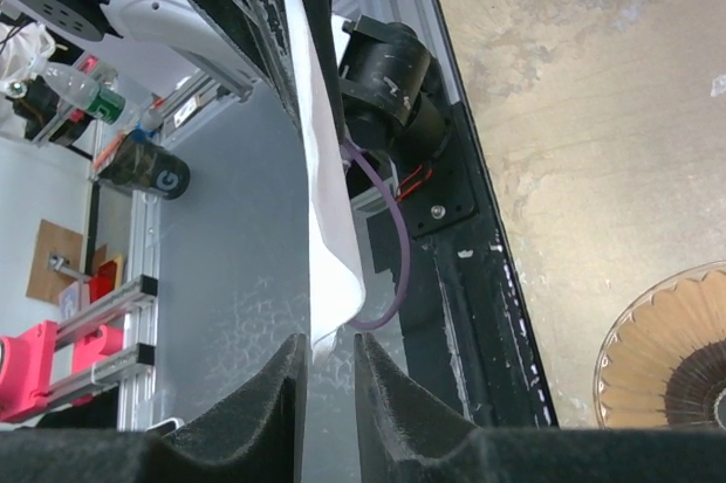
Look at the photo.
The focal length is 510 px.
Give the distance from the end effector fingertips to the brown filter. Use cm.
Answer:
17.7 centimetres.
